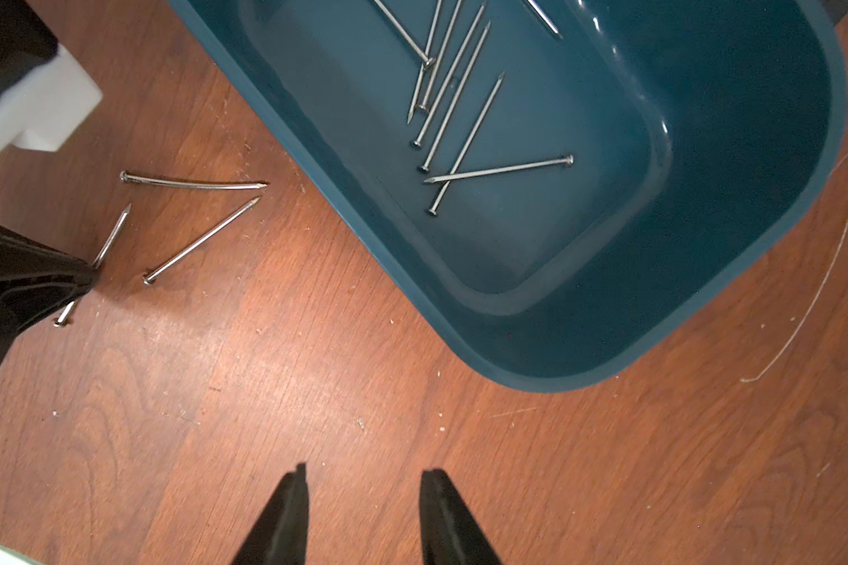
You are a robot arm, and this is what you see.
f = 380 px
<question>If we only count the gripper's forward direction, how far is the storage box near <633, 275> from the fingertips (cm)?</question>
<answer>Close to 8.7 cm.</answer>
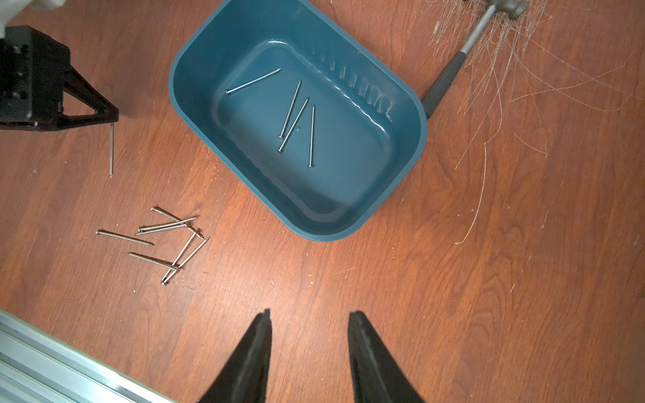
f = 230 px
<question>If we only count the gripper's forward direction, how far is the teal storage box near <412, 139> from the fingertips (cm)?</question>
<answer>Close to 15.4 cm.</answer>
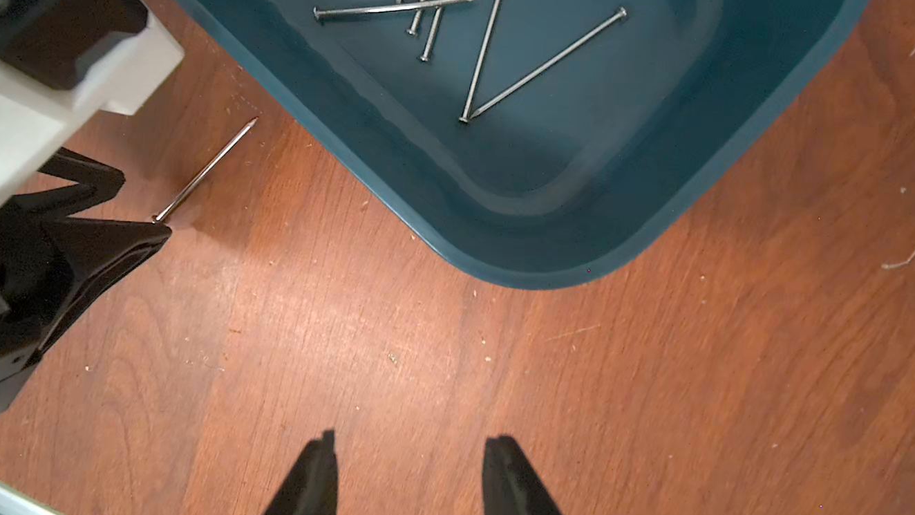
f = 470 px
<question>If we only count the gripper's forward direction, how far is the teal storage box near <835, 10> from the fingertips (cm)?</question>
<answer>Close to 7.5 cm.</answer>
